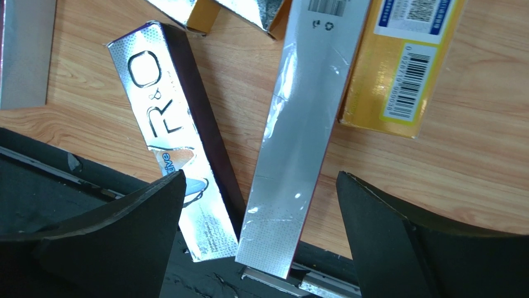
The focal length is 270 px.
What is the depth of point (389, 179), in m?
0.21
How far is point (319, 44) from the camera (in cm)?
14.7
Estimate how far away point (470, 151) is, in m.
0.19
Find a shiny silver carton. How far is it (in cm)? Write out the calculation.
Pixel: (151, 54)
Opposite edges: (141, 27), (231, 255)
Span in the image = √((231 - 141)² + (255 - 27)²) = 245 px
Actual span ≈ 18.4 cm
Distance from the camera = focal length × actual span / span in the image = 270 × 18.4 / 245 = 20.3 cm
